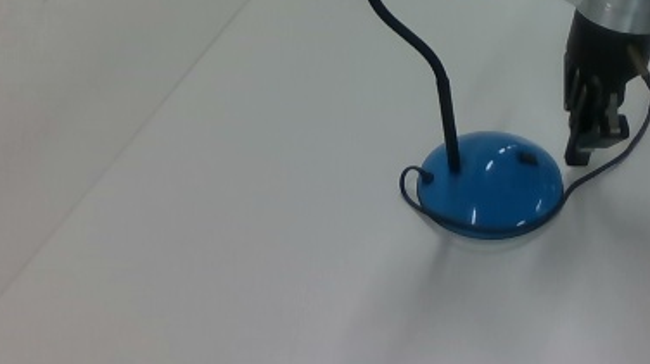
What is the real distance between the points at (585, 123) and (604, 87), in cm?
5.9
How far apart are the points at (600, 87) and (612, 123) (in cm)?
3.3
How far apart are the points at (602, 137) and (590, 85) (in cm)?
5.1
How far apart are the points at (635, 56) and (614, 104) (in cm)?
5.1
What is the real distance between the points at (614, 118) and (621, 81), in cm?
3.4
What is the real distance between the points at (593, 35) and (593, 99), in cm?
7.1
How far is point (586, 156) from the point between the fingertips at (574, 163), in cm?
2.5
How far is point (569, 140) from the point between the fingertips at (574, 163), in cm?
3.0
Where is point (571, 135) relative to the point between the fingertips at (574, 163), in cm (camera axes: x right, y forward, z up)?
-0.7, -2.0, 2.9
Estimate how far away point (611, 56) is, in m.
0.90
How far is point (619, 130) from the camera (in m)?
0.92
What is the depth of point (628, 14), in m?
0.86
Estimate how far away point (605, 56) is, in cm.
90.0
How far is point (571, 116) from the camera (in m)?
0.99
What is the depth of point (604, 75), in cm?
91.0
